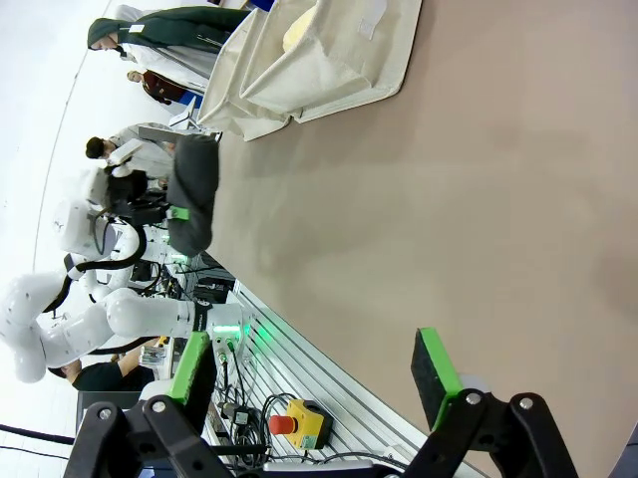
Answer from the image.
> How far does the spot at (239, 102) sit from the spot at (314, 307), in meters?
I'd say 0.391 m.
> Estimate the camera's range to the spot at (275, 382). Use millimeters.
815 mm, roughly.
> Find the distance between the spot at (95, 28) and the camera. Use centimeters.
152.2 cm from the camera.
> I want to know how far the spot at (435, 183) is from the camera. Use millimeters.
Around 326 mm.
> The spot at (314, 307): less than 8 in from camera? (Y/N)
N.
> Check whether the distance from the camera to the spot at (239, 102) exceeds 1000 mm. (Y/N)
N.
